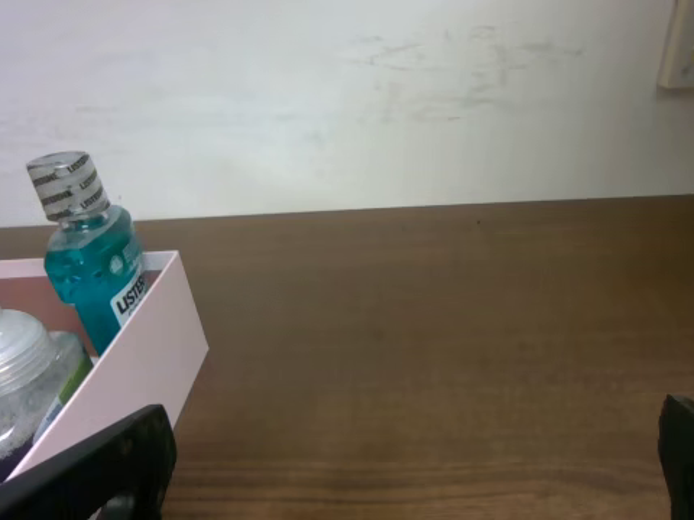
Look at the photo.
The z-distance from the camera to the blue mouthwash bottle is 26.7 centimetres.
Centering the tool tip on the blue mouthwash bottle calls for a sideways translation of 17.5 centimetres left.
